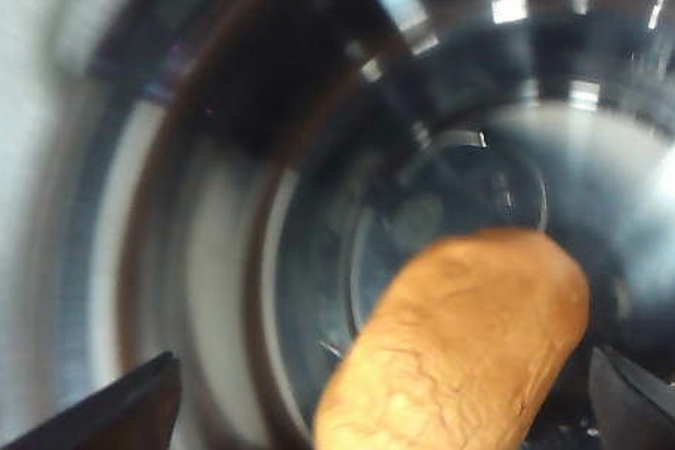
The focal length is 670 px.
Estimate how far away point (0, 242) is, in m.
0.332
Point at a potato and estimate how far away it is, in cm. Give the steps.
Position in the image: (434, 398)
Opposite edges: (368, 321), (530, 422)
Apparent size = √((530 - 368)² + (422 - 321)²) = 191 px
Actual size ≈ 4.7 cm
Distance from the camera = focal length · actual size / apparent size = 670 · 4.7 / 191 = 16.5 cm
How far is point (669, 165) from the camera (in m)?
0.219
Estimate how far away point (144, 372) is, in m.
0.115
